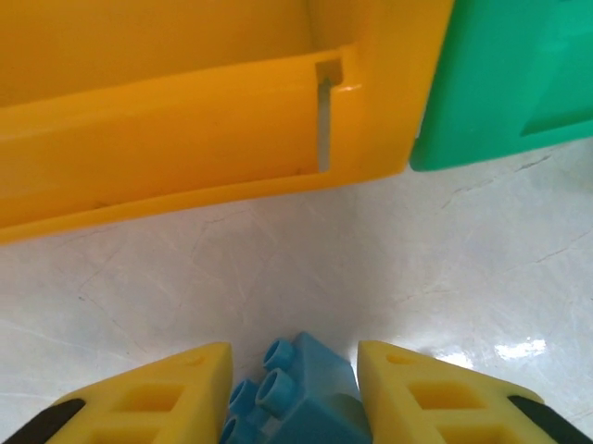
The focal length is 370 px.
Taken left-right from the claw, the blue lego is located 0.2 centimeters right.
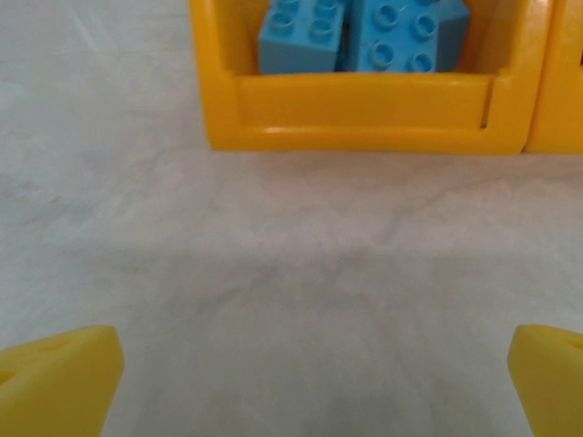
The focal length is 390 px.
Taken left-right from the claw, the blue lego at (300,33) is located 0.5 centimeters left.
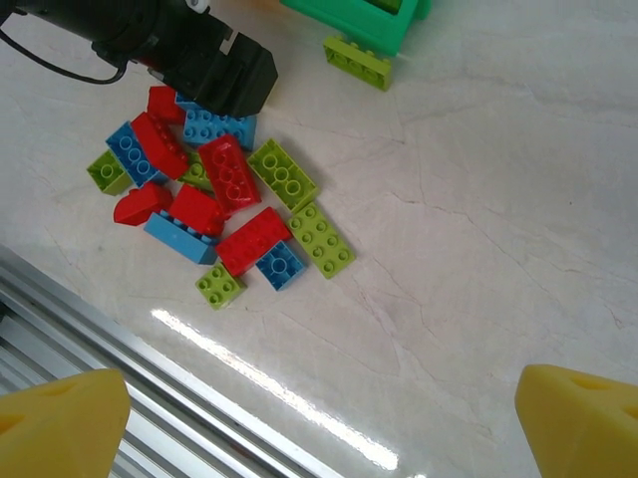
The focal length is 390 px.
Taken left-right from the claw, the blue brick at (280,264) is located 3.2 centimeters left.
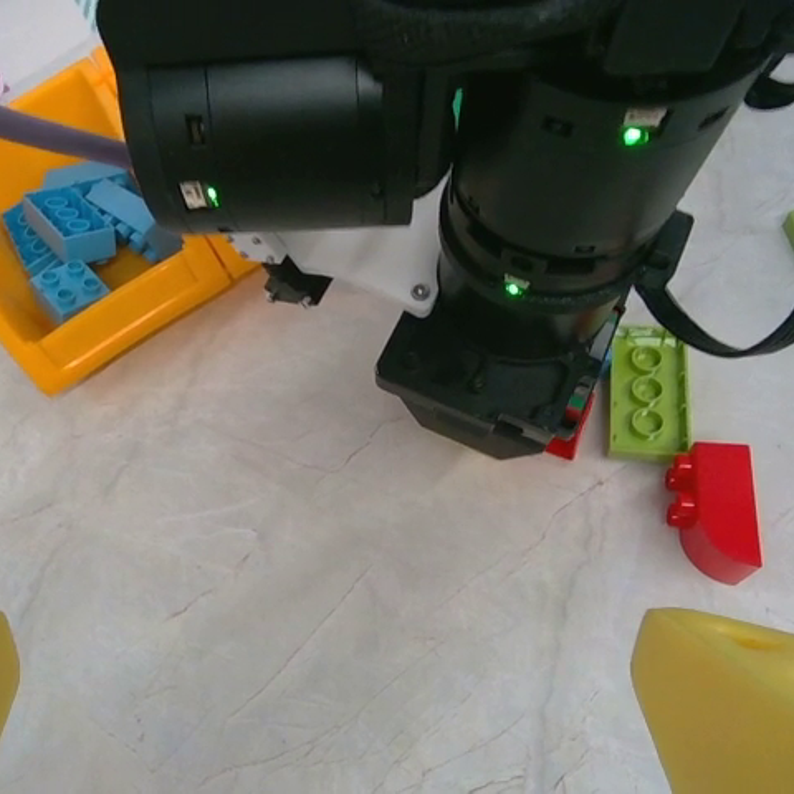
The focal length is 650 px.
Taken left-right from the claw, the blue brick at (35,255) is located 17.8 centimeters left.
